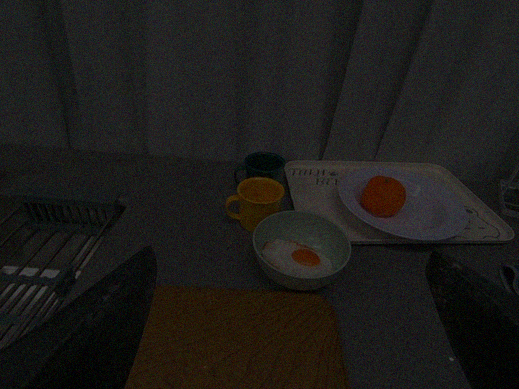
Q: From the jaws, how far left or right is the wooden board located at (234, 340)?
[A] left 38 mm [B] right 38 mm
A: A
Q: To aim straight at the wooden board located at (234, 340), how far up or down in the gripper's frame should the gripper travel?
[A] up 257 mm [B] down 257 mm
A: B
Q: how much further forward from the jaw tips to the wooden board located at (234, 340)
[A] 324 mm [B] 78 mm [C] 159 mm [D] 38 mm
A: C
